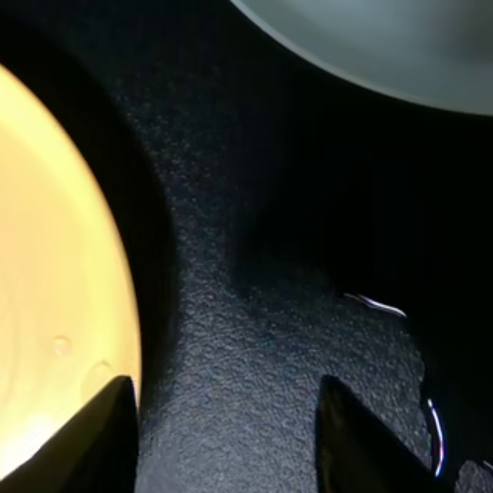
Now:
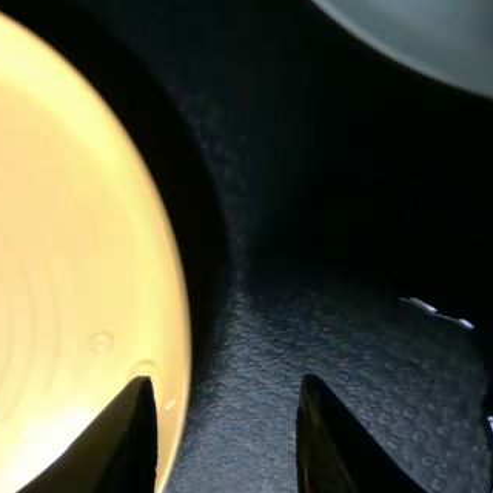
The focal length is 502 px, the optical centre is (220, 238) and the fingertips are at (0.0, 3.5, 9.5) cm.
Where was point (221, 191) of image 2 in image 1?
[168, 194]
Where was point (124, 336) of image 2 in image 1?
[80, 340]
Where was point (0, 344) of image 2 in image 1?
out of view
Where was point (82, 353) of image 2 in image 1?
[41, 358]
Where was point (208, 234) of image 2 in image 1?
[160, 238]
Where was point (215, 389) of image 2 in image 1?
[171, 387]
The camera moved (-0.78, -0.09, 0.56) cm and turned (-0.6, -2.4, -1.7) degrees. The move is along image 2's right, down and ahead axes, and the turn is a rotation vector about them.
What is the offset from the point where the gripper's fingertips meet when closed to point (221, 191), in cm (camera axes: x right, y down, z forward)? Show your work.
In image 1: (168, 194)
Lens distortion: small
Without the rotation = (168, 194) rotated by (0.6, 2.4, 1.7) degrees = (191, 188)
Parallax in x = 191 - 221 = -30 px
Pixels from centre = 191 - 220 = -29 px
Depth = (focal length * move right - pixels from centre * move ahead) / parallax = (502 * (-0.78) - (-29) * 0.56) / (-30) = (-391.56 - (-16.24)) / (-30) = -375.32 / (-30) = 12.5 cm
Right of the camera = (x - centre x) * depth / focal length = (221 - 220) * 12.5 / 502 = 0.0 cm
Down from the camera = (y - centre y) * depth / focal length = (191 - 238) * 12.5 / 502 = -1.2 cm
Offset = (right, down, depth) - fingertips = (0.0, -1.2, 12.5) - (0.0, 3.5, 9.5) = (0.0, -4.7, 3.0) cm
Between the fingers? no
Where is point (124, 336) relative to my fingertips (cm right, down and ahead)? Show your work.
In image 1: (80, 340)
Lens distortion: small
Without the rotation = (80, 340) rotated by (0.6, 2.4, 1.7) degrees = (100, 330)
Parallax in x = 100 - 124 = -24 px
Pixels from centre = 100 - 220 = -120 px
Depth = (focal length * move right - pixels from centre * move ahead) / parallax = (502 * (-0.78) - (-120) * 0.56) / (-24) = (-391.56 - (-67.2)) / (-24) = -324.36 / (-24) = 13.5 cm
Right of the camera = (x - centre x) * depth / focal length = (124 - 220) * 13.5 / 502 = -2.6 cm
Down from the camera = (y - centre y) * depth / focal length = (336 - 238) * 13.5 / 502 = 2.6 cm
Offset = (right, down, depth) - fingertips = (-2.6, 2.6, 13.5) - (0.0, 3.5, 9.5) = (-2.6, -0.9, 4.0) cm
Between the fingers? no
